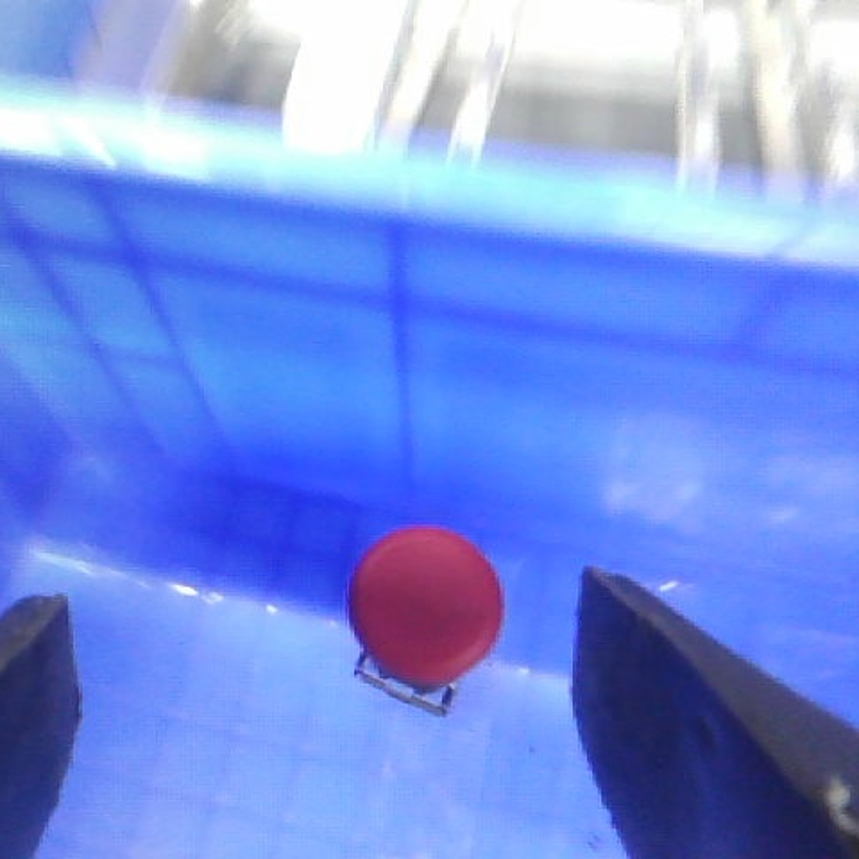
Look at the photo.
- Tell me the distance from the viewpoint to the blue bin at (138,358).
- 260mm
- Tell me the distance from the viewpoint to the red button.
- 222mm
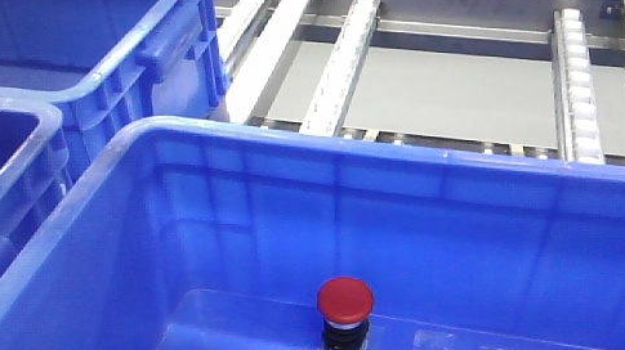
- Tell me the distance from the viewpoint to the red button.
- 426mm
